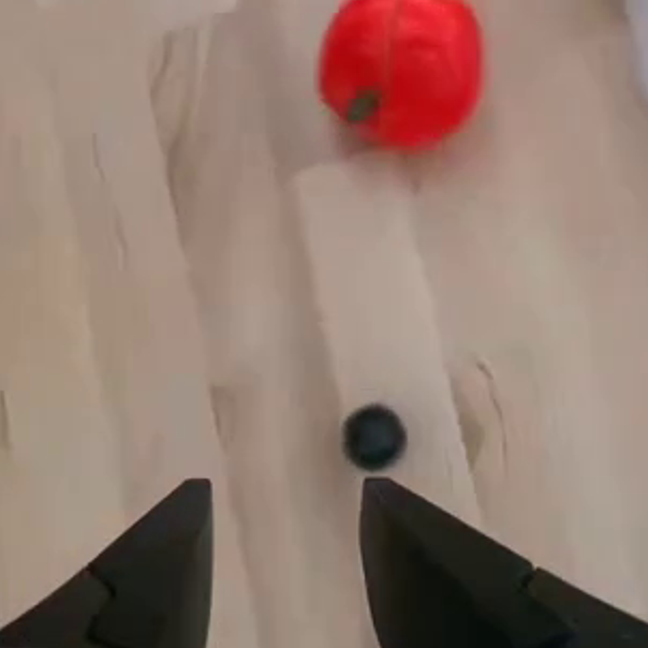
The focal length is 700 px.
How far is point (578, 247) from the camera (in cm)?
25.0
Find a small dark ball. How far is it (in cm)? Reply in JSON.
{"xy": [372, 432], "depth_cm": 25.1}
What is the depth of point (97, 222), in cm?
29.4
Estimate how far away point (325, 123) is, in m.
0.275
